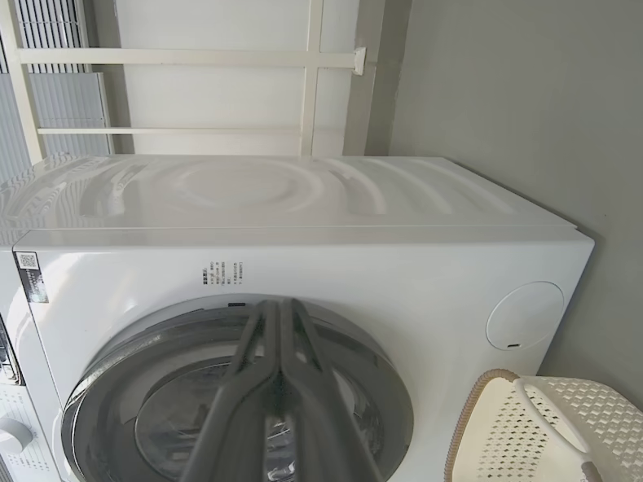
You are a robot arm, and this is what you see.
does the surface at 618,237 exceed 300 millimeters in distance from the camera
yep

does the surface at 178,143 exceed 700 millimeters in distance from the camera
yep

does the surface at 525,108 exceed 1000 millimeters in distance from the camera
nope

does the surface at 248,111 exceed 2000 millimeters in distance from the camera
nope

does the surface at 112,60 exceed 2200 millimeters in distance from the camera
nope

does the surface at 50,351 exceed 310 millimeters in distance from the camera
yep

